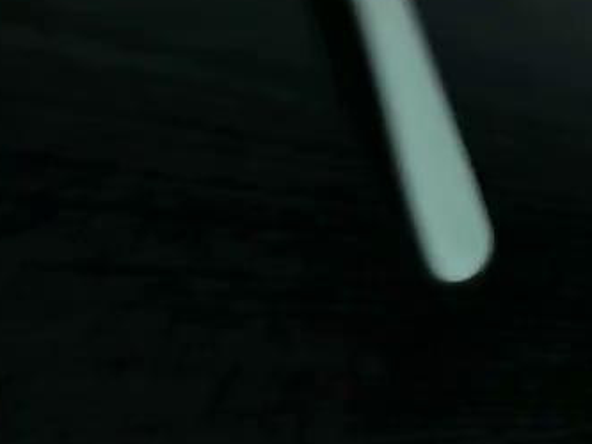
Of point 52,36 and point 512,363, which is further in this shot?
point 512,363

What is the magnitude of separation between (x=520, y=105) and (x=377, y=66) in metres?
0.059

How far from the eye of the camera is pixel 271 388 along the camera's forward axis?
28.1 cm

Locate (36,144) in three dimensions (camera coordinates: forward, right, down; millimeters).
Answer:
(252, -60, -18)

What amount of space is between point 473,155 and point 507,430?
0.280ft

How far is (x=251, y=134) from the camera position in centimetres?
28.3

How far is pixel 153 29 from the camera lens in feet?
0.886

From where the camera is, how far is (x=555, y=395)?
0.338 meters

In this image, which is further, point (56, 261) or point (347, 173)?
point (347, 173)

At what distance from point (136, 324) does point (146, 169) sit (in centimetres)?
3.8

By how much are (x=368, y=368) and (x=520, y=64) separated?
111mm

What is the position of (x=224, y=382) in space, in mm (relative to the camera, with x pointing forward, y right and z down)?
(274, -18, 41)

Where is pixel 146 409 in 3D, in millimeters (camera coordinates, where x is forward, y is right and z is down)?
(262, -36, 46)

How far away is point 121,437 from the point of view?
258 millimetres

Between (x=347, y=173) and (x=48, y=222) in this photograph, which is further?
(x=347, y=173)

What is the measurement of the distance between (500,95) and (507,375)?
87mm

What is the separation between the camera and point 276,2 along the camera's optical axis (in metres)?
0.290

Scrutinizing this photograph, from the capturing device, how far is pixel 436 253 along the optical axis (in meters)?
0.314

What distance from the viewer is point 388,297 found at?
0.305 m

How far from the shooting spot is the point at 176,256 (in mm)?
269

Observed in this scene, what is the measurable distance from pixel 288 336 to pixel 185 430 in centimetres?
3.8
